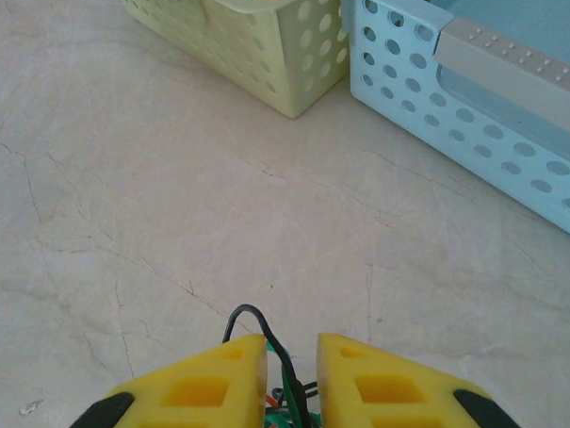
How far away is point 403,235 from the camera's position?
18.9 cm

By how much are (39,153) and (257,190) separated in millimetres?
160

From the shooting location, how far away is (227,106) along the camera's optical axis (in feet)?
0.812

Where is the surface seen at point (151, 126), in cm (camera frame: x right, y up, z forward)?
(-9.0, 5.9, 24.8)

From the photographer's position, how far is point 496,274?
0.571 ft

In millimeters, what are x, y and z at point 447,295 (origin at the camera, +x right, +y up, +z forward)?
(76, -38, 173)

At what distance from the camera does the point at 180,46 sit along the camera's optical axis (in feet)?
0.892

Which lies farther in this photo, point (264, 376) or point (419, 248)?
point (419, 248)

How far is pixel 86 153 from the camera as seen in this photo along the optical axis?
0.805ft

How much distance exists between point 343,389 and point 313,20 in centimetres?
17.1

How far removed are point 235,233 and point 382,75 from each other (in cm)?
11.5

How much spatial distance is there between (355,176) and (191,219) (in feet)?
0.315

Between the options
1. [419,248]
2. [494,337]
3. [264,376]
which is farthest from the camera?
[419,248]

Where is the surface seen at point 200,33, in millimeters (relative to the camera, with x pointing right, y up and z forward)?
(-52, 112, 228)

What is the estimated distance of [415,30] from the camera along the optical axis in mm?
153

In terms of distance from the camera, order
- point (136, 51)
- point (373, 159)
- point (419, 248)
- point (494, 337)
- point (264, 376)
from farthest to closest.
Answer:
point (136, 51), point (373, 159), point (419, 248), point (494, 337), point (264, 376)

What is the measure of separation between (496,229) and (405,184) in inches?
1.98

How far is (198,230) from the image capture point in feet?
0.680

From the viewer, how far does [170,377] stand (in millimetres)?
70

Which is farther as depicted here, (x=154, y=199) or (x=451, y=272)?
(x=154, y=199)

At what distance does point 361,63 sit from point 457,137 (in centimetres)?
6.4

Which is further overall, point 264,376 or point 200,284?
point 200,284

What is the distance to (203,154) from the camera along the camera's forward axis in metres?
0.231
